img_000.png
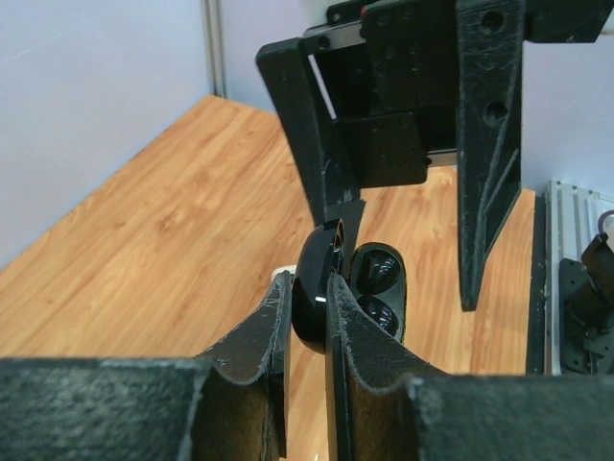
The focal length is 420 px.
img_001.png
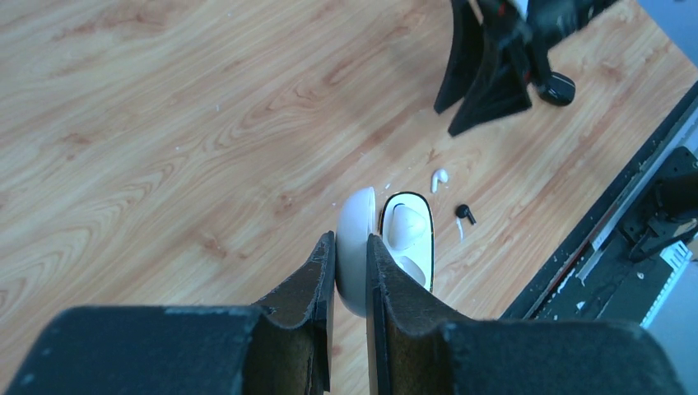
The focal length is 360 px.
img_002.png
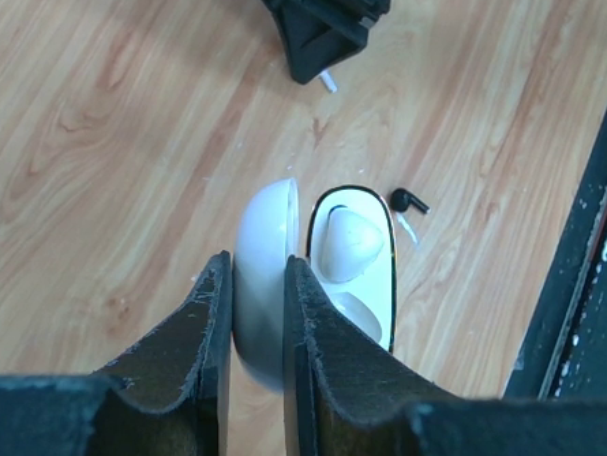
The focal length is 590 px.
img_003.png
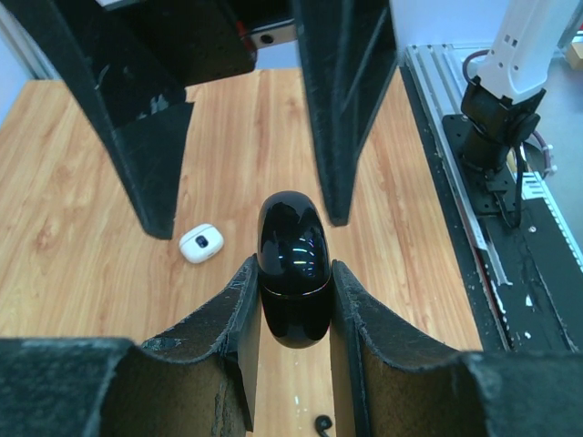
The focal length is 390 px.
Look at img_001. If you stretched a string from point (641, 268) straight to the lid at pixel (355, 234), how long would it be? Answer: About 54.1 cm.
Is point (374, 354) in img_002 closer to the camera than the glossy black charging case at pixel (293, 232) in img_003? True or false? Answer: True.
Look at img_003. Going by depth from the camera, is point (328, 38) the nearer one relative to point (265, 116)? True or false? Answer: True.
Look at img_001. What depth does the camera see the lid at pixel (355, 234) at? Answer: About 13.6 cm.
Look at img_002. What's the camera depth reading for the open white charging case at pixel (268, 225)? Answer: About 14.0 cm.
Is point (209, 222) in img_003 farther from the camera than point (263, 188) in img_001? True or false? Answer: True.
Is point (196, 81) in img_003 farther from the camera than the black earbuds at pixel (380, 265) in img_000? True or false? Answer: True.
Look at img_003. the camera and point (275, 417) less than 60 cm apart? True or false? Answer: True.
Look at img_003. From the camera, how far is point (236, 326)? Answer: About 8.6 cm.
